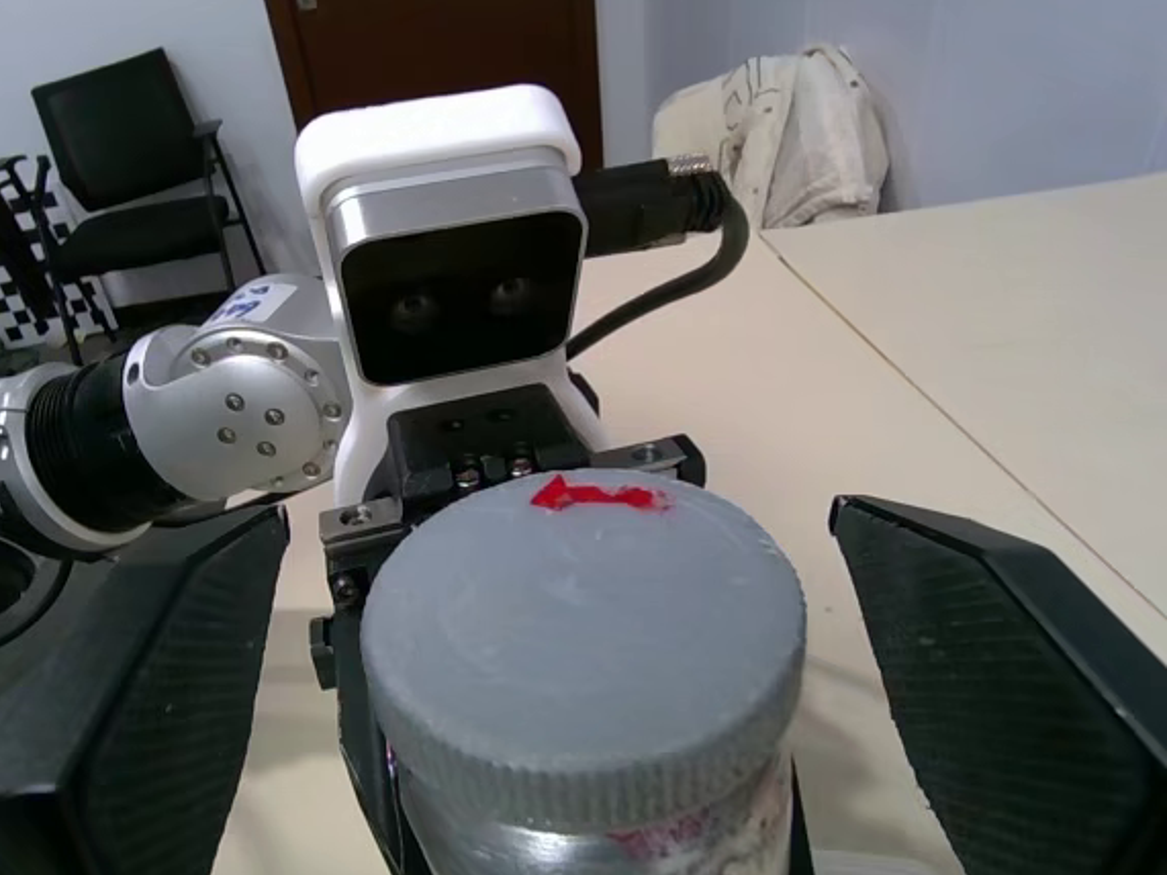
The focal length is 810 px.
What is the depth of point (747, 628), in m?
0.08
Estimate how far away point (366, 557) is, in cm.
14.7
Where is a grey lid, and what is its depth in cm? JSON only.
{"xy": [583, 667], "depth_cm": 7.7}
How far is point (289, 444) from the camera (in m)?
0.24
